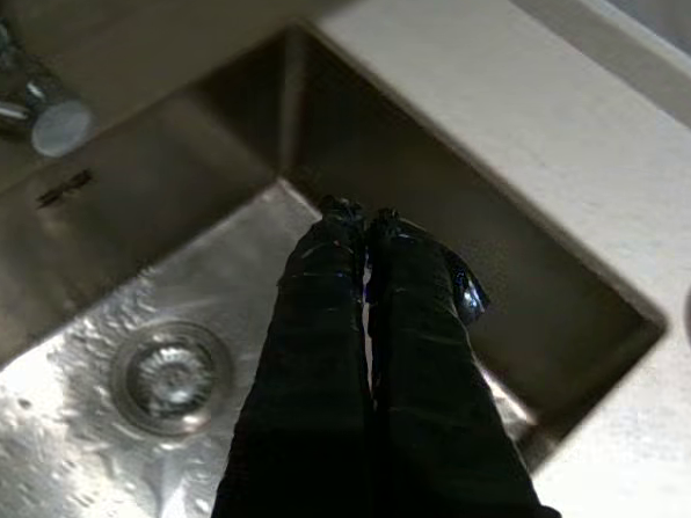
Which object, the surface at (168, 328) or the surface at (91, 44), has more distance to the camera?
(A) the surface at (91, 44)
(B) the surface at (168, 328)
(B) the surface at (168, 328)
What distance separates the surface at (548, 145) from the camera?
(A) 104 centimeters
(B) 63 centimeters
(B) 63 centimeters
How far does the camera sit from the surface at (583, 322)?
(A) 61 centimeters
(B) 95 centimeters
(A) 61 centimeters
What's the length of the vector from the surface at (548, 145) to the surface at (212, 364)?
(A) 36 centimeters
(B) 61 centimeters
(A) 36 centimeters
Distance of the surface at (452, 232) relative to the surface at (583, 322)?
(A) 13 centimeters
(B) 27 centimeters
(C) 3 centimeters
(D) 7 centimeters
(A) 13 centimeters
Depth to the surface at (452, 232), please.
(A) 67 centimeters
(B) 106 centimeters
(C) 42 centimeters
(A) 67 centimeters
